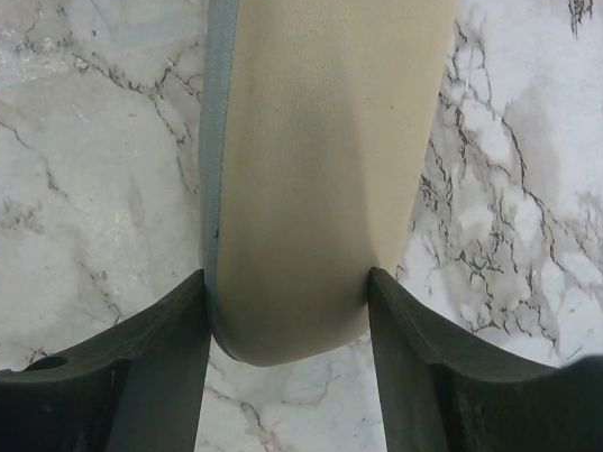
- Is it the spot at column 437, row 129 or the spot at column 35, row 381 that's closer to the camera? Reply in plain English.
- The spot at column 35, row 381, by the look of it.
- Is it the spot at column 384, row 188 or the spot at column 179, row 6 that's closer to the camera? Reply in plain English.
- The spot at column 384, row 188, by the look of it.
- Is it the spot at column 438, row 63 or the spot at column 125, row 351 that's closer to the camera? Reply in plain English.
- The spot at column 125, row 351, by the look of it.
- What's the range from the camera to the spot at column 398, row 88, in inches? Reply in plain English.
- About 4.8 inches.
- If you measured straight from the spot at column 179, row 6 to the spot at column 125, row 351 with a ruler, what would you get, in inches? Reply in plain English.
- ~4.9 inches
